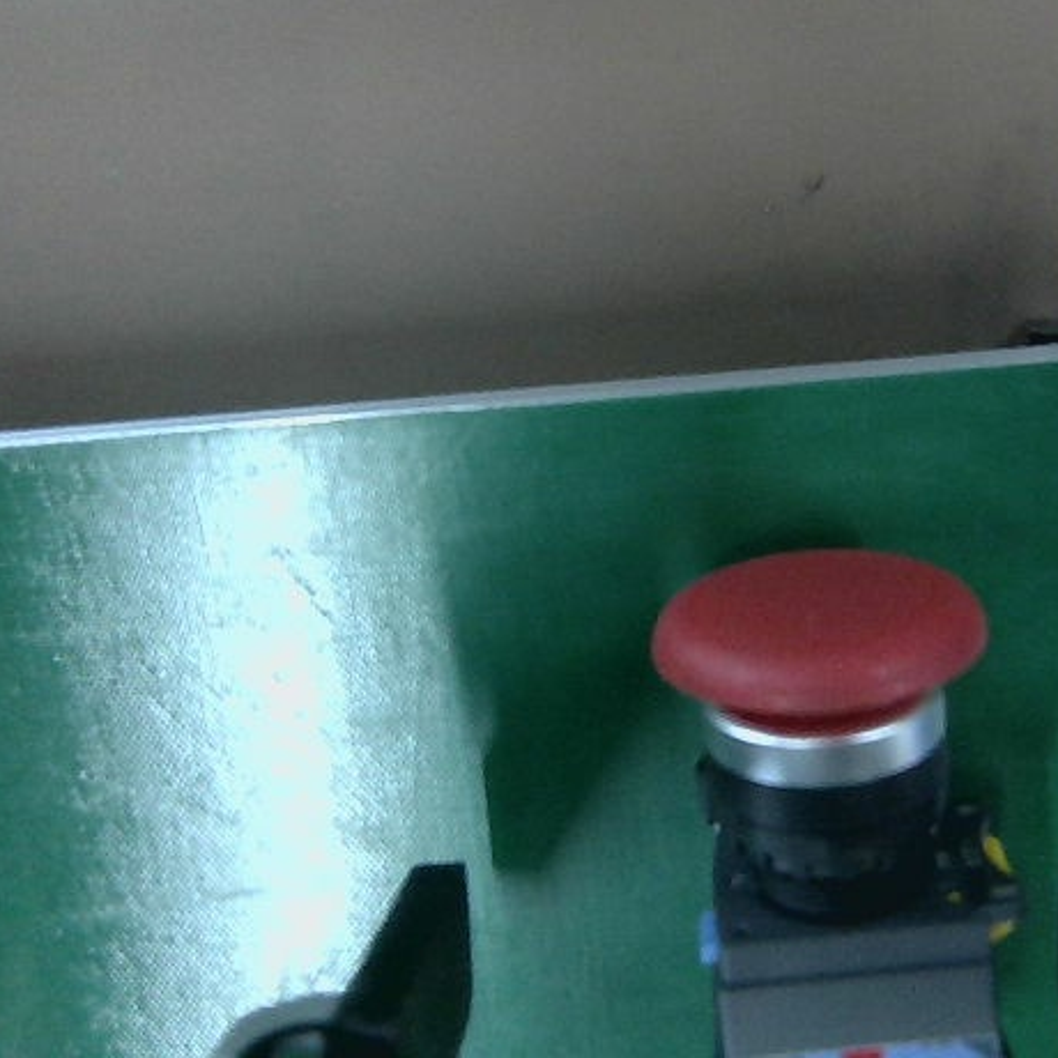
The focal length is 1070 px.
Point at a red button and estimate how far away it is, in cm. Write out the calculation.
Position in the image: (826, 642)
Endpoints: (654, 641), (985, 641)
Span in the image = 985 − 654 = 331 px
Real span ≈ 4.1 cm
Depth = focal length × real span / span in the image = 1070 × 4.1 / 331 = 13.3 cm
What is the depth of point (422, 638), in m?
0.150
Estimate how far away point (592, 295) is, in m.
0.208
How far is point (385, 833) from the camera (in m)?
0.156
